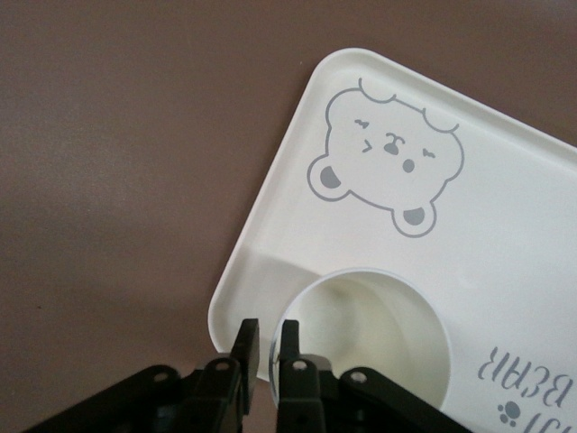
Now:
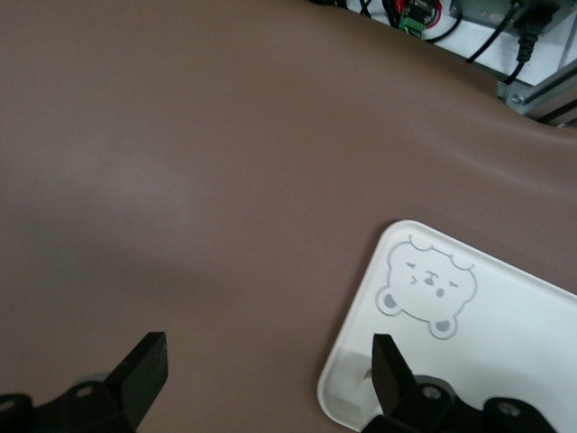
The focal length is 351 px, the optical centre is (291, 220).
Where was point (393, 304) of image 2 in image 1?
[335, 183]
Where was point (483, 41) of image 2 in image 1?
out of view
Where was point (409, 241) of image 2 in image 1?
[359, 87]
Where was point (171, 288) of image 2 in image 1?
out of view
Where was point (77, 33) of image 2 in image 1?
out of view
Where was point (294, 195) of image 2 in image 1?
[176, 16]
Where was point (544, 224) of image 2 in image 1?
[560, 69]
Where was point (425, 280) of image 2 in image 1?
[386, 147]
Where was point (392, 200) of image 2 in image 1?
[332, 29]
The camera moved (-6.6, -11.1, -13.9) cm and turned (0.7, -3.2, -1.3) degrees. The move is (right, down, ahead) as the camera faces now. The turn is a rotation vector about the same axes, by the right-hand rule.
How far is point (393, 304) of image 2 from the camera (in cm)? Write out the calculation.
Same point in image 1: (335, 183)
Lens distortion: small
Corrected for the turn = (335, 183) rotated by (-0.7, 3.2, 1.3) degrees = (356, 188)
Disparity in y = 188 − 304 = -116 px
Pixels from centre = 188 − 220 = -32 px
Depth = (focal length × move down − pixels from centre × move ahead) ÷ disparity = (351 × (-11.1) − (-32) × (-13.9)) ÷ (-116) = (-3896.1 − 444.8) ÷ (-116) = -4340.9 ÷ (-116) = 37.4 cm
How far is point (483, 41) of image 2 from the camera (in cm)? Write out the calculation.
Same point in image 1: out of view, so can't triangulate
Estimated depth ≈ 42.1 cm
